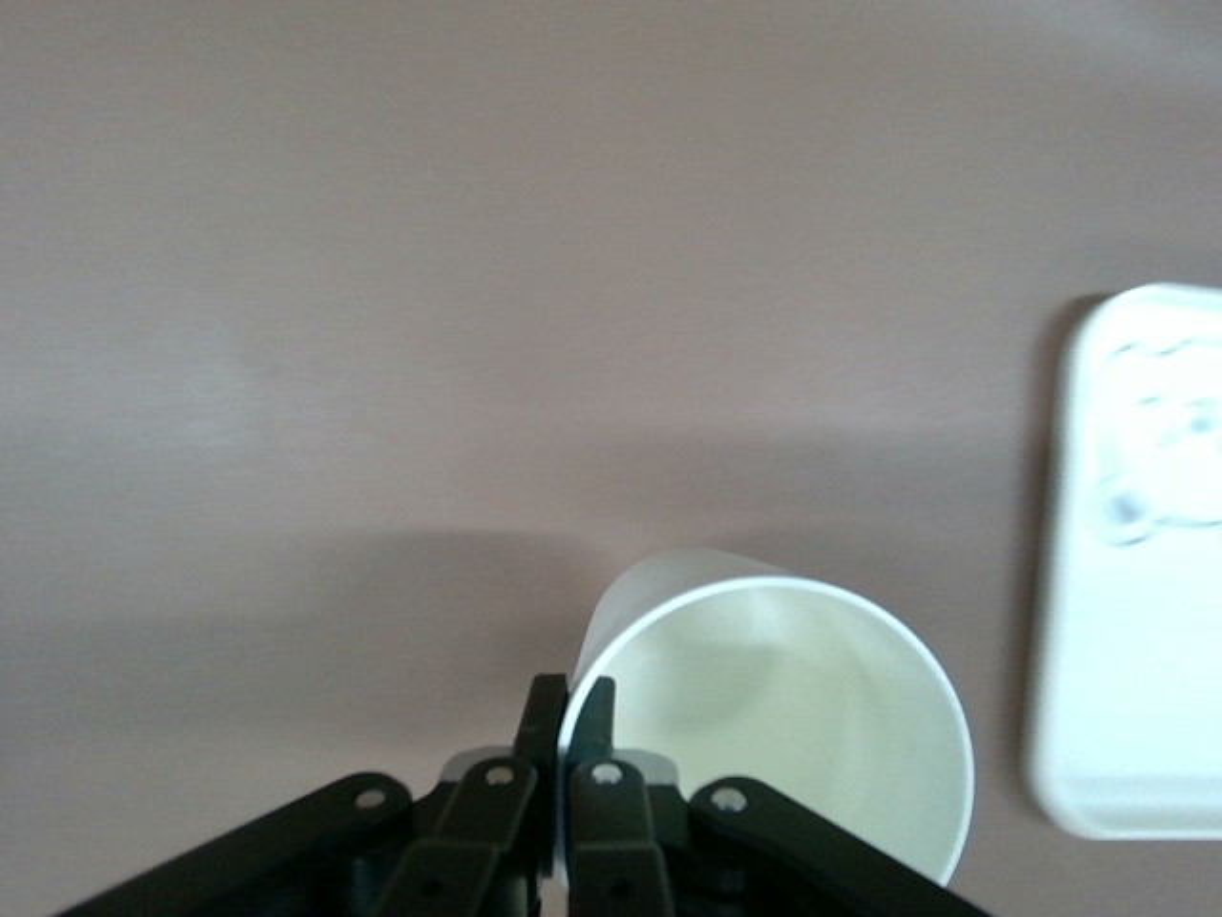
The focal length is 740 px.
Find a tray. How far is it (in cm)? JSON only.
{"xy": [1125, 574], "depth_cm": 30.0}
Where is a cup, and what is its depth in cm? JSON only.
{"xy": [781, 717], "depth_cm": 20.5}
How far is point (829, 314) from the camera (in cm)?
28.2
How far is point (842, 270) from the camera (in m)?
0.283
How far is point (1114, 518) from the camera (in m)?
0.298
